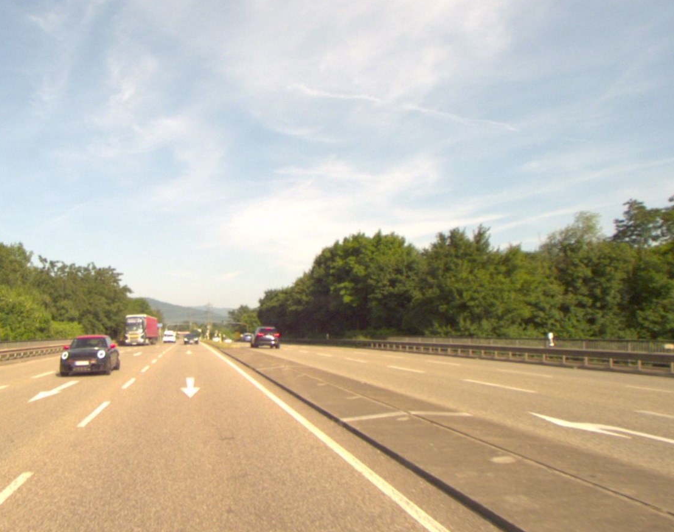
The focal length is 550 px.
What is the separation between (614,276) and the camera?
163ft

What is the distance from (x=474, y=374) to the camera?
2036 cm

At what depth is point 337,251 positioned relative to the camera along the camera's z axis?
6567 cm

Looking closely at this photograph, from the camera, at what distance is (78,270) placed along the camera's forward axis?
205 ft

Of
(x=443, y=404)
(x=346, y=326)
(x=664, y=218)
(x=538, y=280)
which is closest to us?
(x=443, y=404)

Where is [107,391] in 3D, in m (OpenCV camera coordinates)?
(-6.06, 3.29, 13.44)

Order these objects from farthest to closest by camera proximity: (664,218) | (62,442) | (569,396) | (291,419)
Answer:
1. (664,218)
2. (569,396)
3. (291,419)
4. (62,442)

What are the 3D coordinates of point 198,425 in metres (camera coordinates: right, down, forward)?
(-2.33, 2.66, 8.82)

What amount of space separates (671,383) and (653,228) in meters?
38.4

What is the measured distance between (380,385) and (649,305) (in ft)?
133

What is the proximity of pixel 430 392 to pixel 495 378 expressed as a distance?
5.53 metres

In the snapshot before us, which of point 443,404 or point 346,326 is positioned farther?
point 346,326

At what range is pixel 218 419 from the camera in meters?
9.40

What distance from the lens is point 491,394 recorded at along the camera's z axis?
14067 mm

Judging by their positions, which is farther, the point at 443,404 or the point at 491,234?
the point at 491,234

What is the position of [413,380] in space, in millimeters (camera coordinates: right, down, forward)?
(1965, 3346, 16822)

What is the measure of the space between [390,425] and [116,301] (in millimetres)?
69133

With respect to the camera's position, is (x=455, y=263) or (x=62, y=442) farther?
(x=455, y=263)

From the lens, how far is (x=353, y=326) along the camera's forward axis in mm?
68333

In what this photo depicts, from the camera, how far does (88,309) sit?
2541 inches

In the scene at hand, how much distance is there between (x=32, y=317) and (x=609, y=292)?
46.2 m

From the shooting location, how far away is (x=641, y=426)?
399 inches

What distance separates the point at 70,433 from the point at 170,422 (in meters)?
1.76
